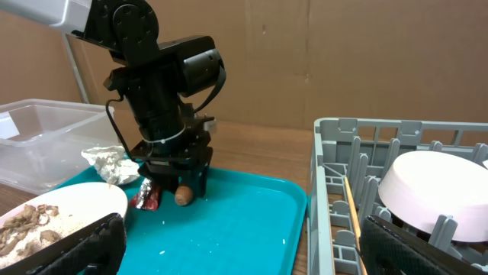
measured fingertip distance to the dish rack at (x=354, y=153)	34.8 centimetres
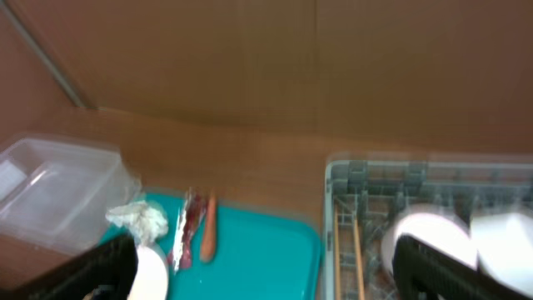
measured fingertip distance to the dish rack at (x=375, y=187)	44.1 centimetres
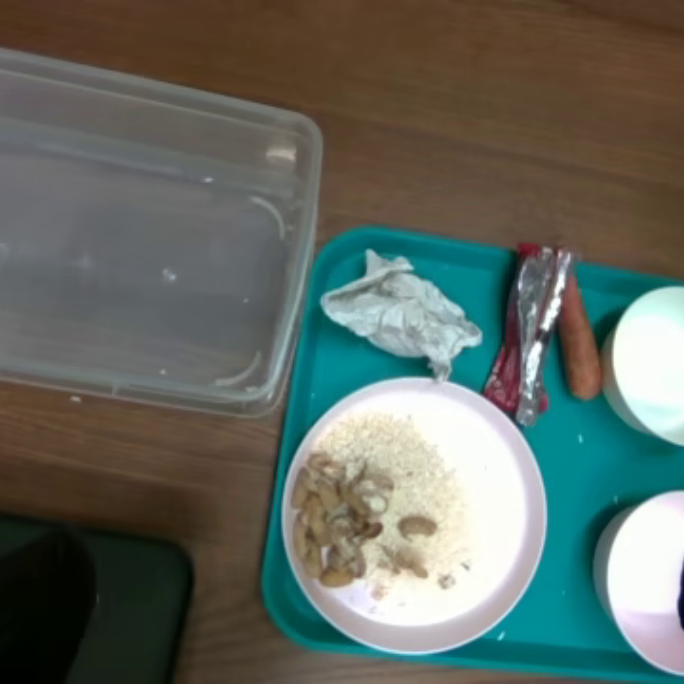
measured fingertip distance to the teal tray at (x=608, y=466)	42.1 centimetres
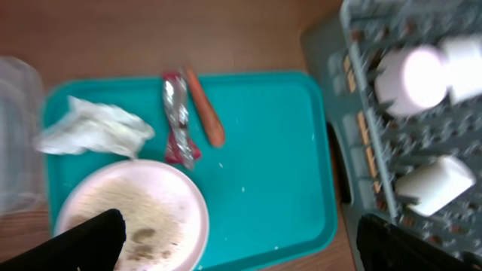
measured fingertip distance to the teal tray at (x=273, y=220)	32.8 centimetres
